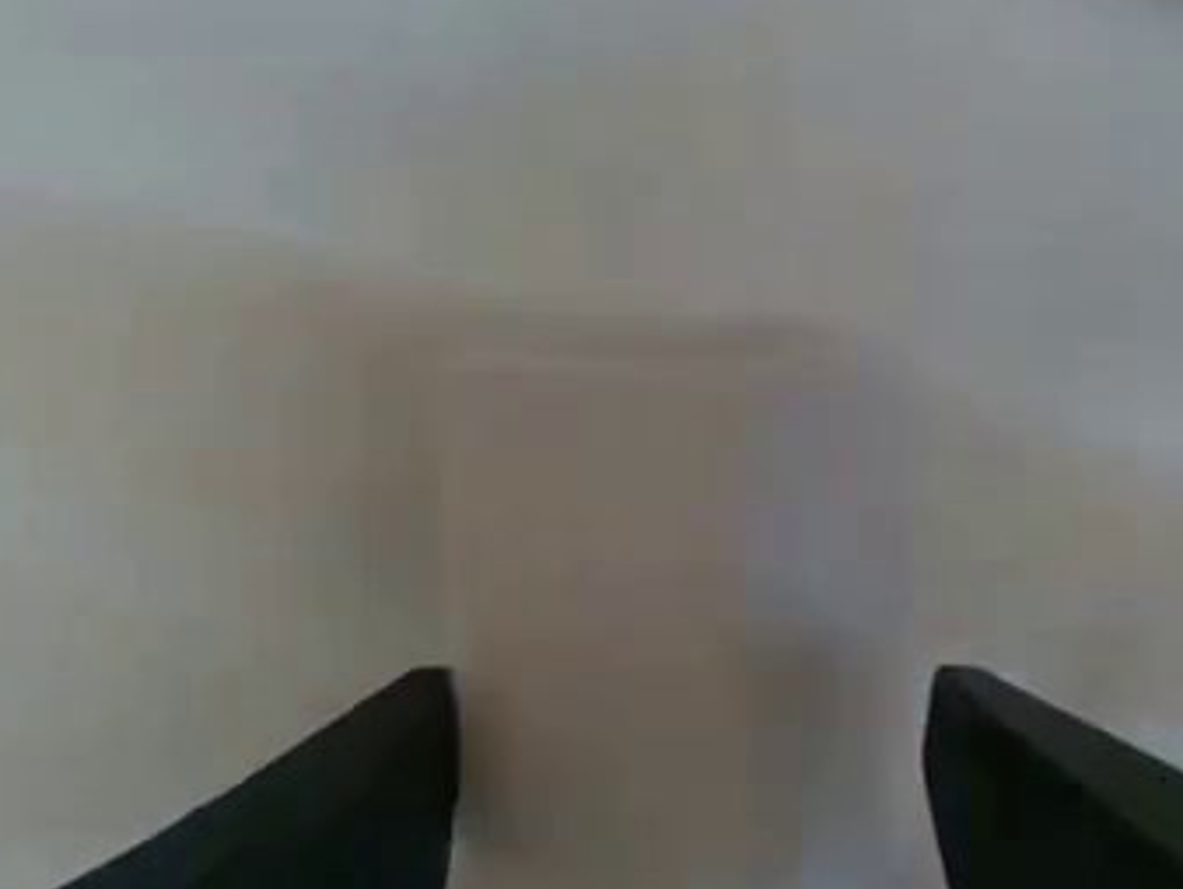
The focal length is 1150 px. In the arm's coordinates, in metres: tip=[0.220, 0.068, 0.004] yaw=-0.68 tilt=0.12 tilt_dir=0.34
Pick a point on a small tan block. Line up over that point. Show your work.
Small tan block: pixel (631, 537)
Spot straight below the gripper: (682, 657)
Offset right in the image ≈ -0.006 m
Offset up in the image ≈ 0.013 m
Image right, in the arm's axes = (cos(yaw), sin(yaw)) = (cos(-0.68), sin(-0.68)) = (0.778, -0.629)
Image up, in the arm's axes = (-sin(yaw), cos(yaw)) = (0.629, 0.778)
Move = offset right × image right + offset up × image up = -0.006 × (0.778, -0.629) + 0.013 × (0.629, 0.778) = (0.004, 0.014) m
Target = tip + move = (0.220, 0.068) + (0.004, 0.014) = (0.224, 0.082) m
Distance to move = √(0.004² + 0.014²) = 0.015 m
Lined up before the move (within 0.02 m)? 0.015 < 0.02, so yes
